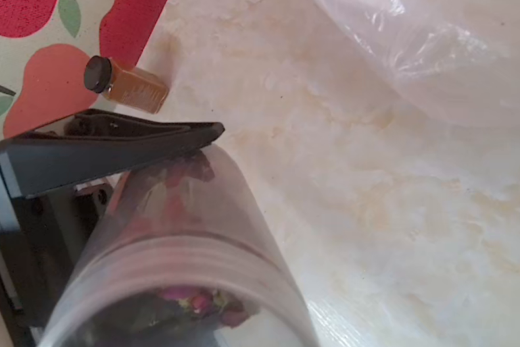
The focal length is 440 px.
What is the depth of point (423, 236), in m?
0.362
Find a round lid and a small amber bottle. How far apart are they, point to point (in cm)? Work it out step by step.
Round lid: at (100, 66), depth ≈ 54.2 cm
Small amber bottle: at (136, 88), depth ≈ 57.9 cm
Difference in the image plane ≈ 4.4 cm
Depth difference = 57.9 − 54.2 = 3.7 cm
Total distance = √(difference in the image plane² + depth difference²) = √(4.4² + 3.7²) = 5.7 cm
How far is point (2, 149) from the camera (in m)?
0.164
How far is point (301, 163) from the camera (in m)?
0.450
